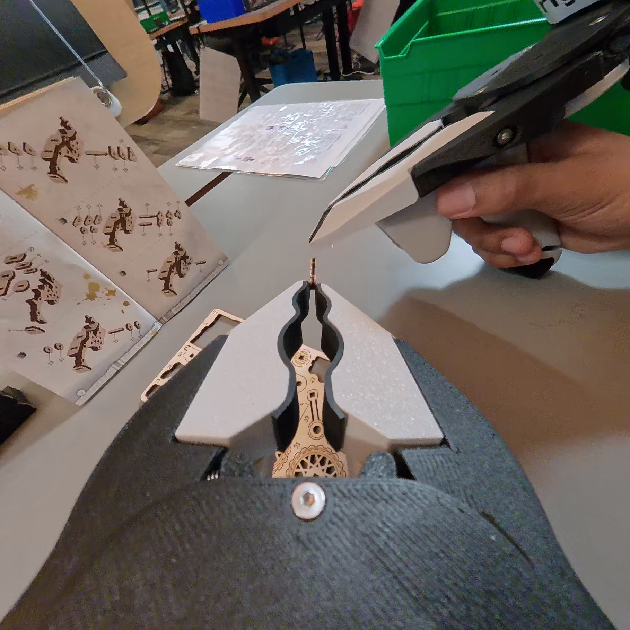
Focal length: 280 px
What is the depth value of pixel 182,134, in cm? Just the number.
Answer: 280.0
i need the depth for the laminated paper at pixel 286,136
Report lengths in cm. Just the number.
Answer: 43.5
How far back from the lens is the green bin at pixel 448,57, in cm? Just the number.
Answer: 24.5
Report the depth value at the propped instruction sheet at pixel 88,229. Report lengths in cm. Just the number.
Answer: 20.9
Looking at this photo, what's the depth of pixel 496,343, in cm? Just the number.
Answer: 18.0
